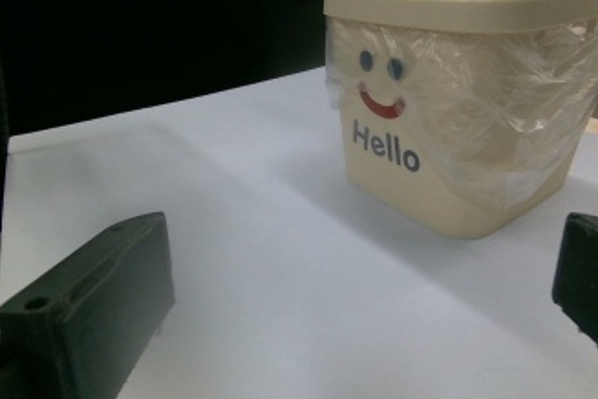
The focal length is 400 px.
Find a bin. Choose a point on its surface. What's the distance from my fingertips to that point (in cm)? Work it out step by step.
Where the fingertips would meet: pixel (356, 222), depth ≈ 11.2 cm
Bin: pixel (469, 61), depth ≈ 20.0 cm
Ahead = object depth - fingertip depth = 20.0 - 11.2 = 8.8 cm
Right of the fingertips ≈ 6.4 cm
Down from the fingertips ≈ -7.6 cm
Straight-line distance = √(ahead² + right² + down²) = √(8.8² + 6.4² + (-7.6)²) = 13.3 cm
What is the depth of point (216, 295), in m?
0.231
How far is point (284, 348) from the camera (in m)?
0.197
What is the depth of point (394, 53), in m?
0.234
